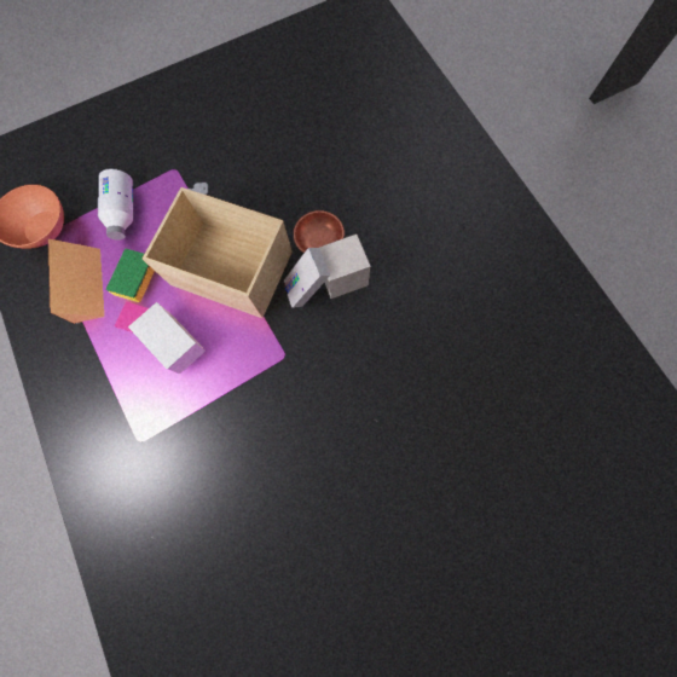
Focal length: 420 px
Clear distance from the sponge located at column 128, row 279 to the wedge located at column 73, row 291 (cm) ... 2cm
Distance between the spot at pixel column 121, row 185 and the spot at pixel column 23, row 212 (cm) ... 21cm
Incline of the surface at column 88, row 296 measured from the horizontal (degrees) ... 47 degrees
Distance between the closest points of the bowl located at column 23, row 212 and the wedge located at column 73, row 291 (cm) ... 2cm
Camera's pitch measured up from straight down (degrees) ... 15 degrees
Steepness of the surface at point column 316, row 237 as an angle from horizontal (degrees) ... 0 degrees
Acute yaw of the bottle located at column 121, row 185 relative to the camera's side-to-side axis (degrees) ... 82 degrees
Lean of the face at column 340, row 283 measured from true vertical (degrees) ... 1 degree
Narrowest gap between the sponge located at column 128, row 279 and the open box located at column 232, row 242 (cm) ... 4cm
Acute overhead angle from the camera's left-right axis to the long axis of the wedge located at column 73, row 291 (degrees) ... 78 degrees
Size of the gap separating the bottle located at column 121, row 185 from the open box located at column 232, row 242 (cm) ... 11cm
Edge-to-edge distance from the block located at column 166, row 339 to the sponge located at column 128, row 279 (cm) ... 5cm
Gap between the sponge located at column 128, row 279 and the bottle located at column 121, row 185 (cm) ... 3cm
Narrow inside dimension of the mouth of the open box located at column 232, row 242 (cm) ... 13cm
